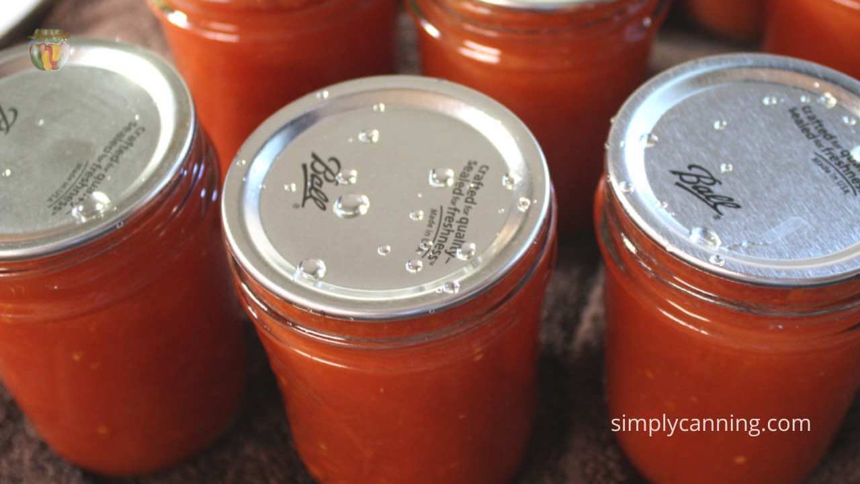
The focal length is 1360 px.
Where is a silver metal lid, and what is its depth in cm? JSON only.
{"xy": [384, 197], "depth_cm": 35.6}
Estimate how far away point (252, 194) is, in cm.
35.6
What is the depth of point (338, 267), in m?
0.338
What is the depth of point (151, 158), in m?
0.360
